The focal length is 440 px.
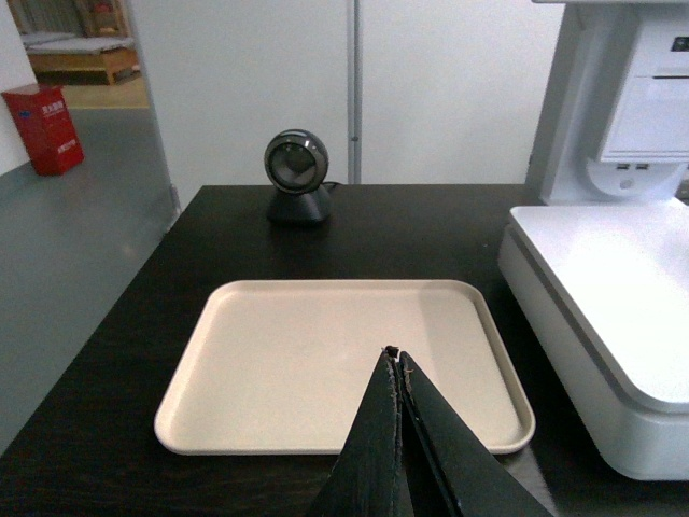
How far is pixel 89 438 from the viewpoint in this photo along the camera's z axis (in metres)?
0.341

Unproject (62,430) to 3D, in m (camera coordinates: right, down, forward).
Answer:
(-0.236, 0.133, 0.347)

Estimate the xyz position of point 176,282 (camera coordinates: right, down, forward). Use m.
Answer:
(-0.216, 0.019, 0.522)

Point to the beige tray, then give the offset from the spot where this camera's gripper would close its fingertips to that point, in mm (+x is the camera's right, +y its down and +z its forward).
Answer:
[292, 367], offset (-67, 72, 304)

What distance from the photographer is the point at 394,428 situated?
0.247 ft

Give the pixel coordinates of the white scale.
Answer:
[603, 292]

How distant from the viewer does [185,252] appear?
58.1 centimetres

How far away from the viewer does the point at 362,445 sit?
7.1cm

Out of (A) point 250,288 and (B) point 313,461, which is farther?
(A) point 250,288

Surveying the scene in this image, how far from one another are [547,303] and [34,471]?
0.432 meters

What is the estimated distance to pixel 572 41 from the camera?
50.0cm

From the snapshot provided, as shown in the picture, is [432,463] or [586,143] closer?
[432,463]

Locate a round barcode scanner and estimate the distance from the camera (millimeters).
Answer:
(298,173), 615 millimeters

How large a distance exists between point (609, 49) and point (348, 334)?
0.420m

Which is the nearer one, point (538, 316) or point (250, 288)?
point (538, 316)

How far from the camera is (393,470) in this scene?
2.58 inches

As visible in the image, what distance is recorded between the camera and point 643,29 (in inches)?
16.99

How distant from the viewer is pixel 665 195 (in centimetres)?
57.4

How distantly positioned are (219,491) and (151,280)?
0.304m

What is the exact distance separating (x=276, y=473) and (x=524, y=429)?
0.637ft
